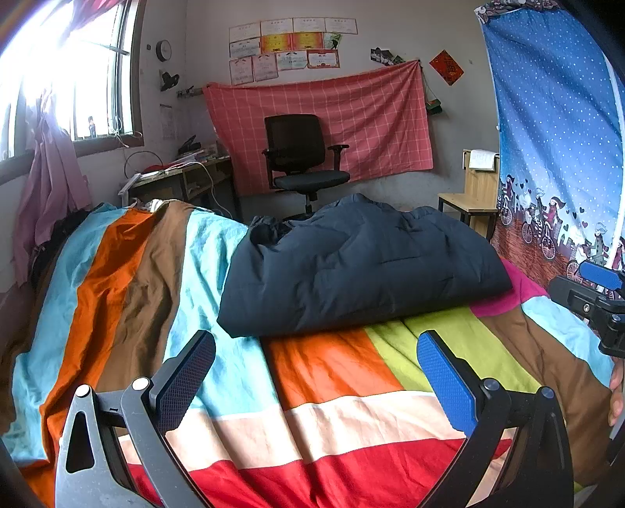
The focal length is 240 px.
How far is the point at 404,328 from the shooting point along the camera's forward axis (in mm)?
346

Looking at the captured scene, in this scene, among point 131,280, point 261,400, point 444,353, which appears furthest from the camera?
point 131,280

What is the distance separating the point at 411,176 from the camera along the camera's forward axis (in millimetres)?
2021

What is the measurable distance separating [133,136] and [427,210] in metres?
1.44

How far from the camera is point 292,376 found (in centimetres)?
30.7

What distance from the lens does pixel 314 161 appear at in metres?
1.76

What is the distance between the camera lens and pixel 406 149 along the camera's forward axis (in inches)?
74.77

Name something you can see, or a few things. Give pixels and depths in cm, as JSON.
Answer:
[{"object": "dark navy padded jacket", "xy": [363, 266], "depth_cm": 33.2}, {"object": "striped multicoloured bedspread", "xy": [320, 375], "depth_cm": 30.6}]

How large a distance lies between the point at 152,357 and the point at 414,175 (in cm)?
231.5

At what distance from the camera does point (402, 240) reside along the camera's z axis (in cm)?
35.4

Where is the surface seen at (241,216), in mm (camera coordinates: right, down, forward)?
(-649, -424, 2064)

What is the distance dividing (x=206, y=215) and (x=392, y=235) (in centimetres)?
57.8

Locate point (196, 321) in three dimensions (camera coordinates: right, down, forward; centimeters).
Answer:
(-22.4, 11.2, 41.3)

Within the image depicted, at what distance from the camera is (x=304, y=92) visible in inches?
62.20

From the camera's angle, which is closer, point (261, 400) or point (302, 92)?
point (261, 400)

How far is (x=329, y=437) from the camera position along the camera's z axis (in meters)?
0.23

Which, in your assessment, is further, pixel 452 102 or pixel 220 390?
pixel 452 102

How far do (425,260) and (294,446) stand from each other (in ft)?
1.01
